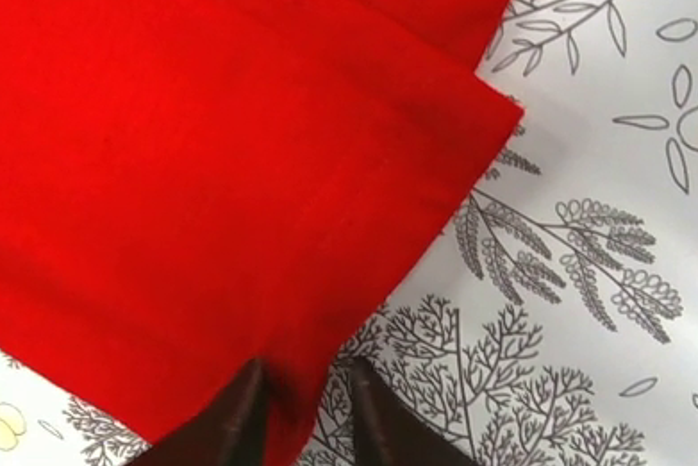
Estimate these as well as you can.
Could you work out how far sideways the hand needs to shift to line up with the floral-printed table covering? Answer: Right: 66 mm.
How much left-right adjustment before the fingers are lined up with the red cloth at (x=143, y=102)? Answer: Left: 33 mm.
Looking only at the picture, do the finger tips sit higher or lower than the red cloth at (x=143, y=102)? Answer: Lower.
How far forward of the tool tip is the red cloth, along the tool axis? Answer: 39 mm.
